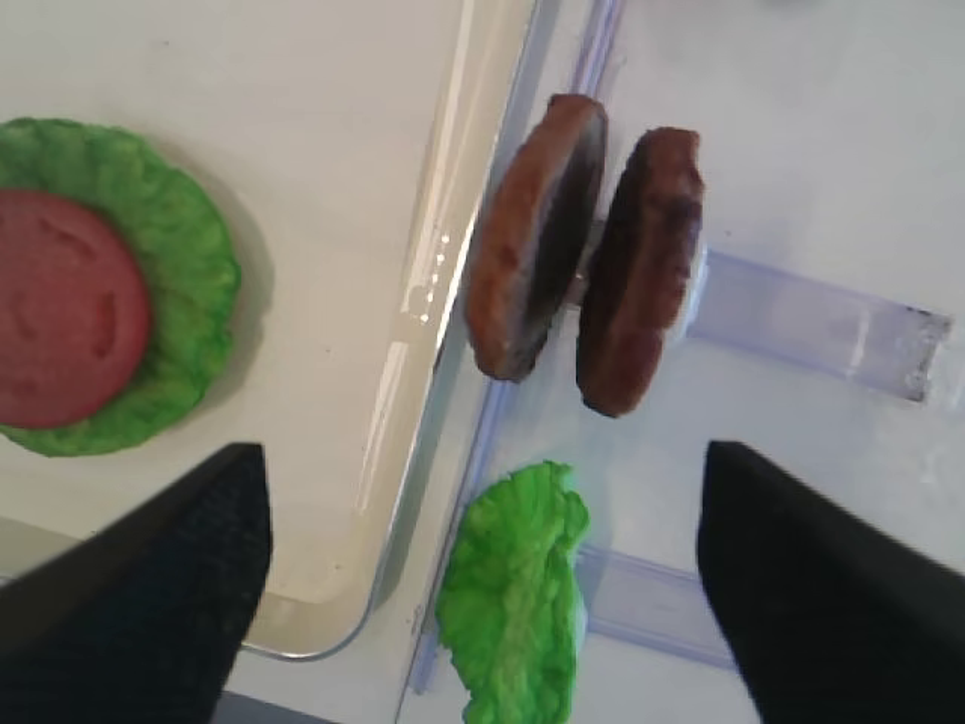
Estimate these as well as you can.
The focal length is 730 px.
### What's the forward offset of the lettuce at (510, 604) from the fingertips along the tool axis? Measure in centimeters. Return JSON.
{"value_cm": 11}

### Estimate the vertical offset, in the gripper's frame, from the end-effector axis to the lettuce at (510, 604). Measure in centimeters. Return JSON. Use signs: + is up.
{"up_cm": -12}

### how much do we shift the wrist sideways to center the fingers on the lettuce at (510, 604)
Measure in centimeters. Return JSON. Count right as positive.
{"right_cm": 1}

